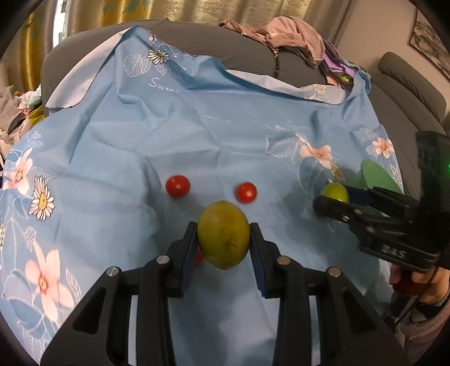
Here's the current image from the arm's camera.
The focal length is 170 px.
Would the red tomato at (177,186) take up less of the picture if it were relocated to the green fruit at (222,228)'s position?
no

Subtracting the camera distance of the green fruit at (222,228) from that of the red tomato at (177,186), is the result negative or positive?
positive

